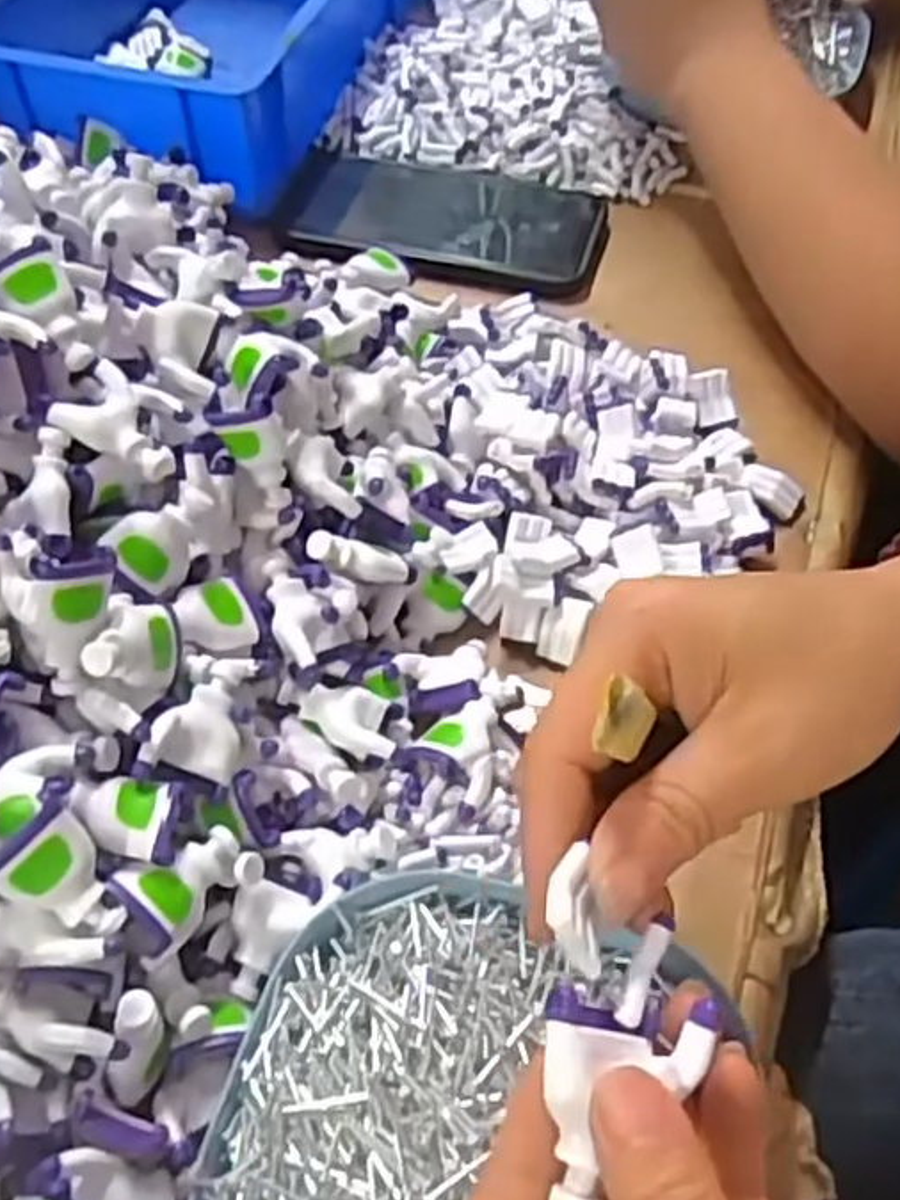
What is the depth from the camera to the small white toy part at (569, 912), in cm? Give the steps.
Opposite edges: (573, 843), (589, 983)
True span parallel to the image plane ≈ 2.9 cm
Span in pixels = √((589 − 573)² + (983 − 843)²) = 141 px
Focal length ≈ 1100 px
Distance = focal length × true span ÷ span in pixels = 1100 × 2.9 ÷ 141 = 22.6 cm
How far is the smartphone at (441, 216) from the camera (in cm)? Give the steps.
Opposite edges: (289, 189), (605, 250)
True span parallel to the image plane ≈ 16.3 cm
Span in pixels = √((605 − 289)² + (250 − 189)²) = 322 px
Distance = focal length × true span ÷ span in pixels = 1100 × 16.3 ÷ 322 = 55.7 cm
